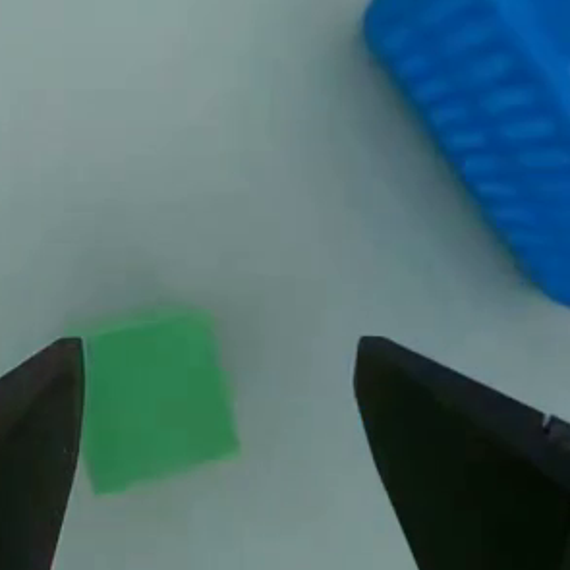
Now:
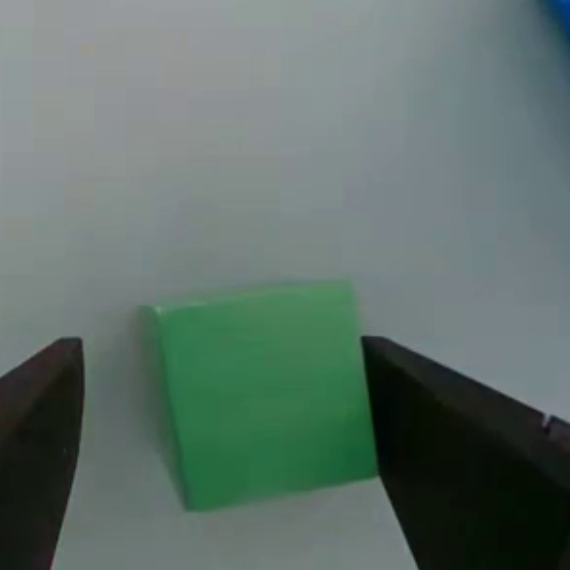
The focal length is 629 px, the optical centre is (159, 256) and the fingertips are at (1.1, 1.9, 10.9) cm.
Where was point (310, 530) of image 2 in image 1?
[190, 504]
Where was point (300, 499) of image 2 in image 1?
[179, 478]
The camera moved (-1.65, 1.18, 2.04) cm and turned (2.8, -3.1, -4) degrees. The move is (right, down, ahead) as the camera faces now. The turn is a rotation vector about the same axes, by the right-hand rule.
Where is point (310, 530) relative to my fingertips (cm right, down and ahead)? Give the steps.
Match in image 1: (190, 504)
Lens distortion: small
Without the rotation = (190, 504) rotated by (-2.8, 3.1, 4) degrees = (206, 544)
Shift in x = 206 - 310 = -104 px
Pixels from centre = 206 - 159 = 47 px
Depth = (focal length × move right - pixels from centre × move ahead) / shift = (629 × (-1.65) - 47 × 2.04) / (-104) = (-1037.85 - 95.88) / (-104) = -1133.73 / (-104) = 10.9 cm
Right of the camera = (x - centre x) × depth / focal length = (310 - 159) × 10.9 / 629 = 2.6 cm
Down from the camera = (y - centre y) × depth / focal length = (530 - 256) × 10.9 / 629 = 4.7 cm
Offset = (right, down, depth) - fingertips = (2.6, 4.7, 10.9) - (1.1, 1.9, 10.9) = (1.5, 2.8, 0.0) cm
Would closing now pinch that exact spot? no
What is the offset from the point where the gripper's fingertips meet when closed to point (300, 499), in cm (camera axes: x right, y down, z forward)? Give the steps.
Match in image 1: (179, 478)
Lens distortion: small
Without the rotation = (179, 478) rotated by (-2.8, 3.1, 4) degrees = (197, 516)
Shift in x = 197 - 300 = -103 px
Pixels from centre = 197 - 159 = 38 px
Depth = (focal length × move right - pixels from centre × move ahead) / shift = (629 × (-1.65) - 38 × 2.04) / (-103) = (-1037.85 - 77.52) / (-103) = -1115.37 / (-103) = 10.8 cm
Right of the camera = (x - centre x) × depth / focal length = (300 - 159) × 10.8 / 629 = 2.4 cm
Down from the camera = (y - centre y) × depth / focal length = (499 - 256) × 10.8 / 629 = 4.2 cm
Offset = (right, down, depth) - fingertips = (2.4, 4.2, 10.8) - (1.1, 1.9, 10.9) = (1.3, 2.3, -0.1) cm
Would closing now pinch that exact spot? no
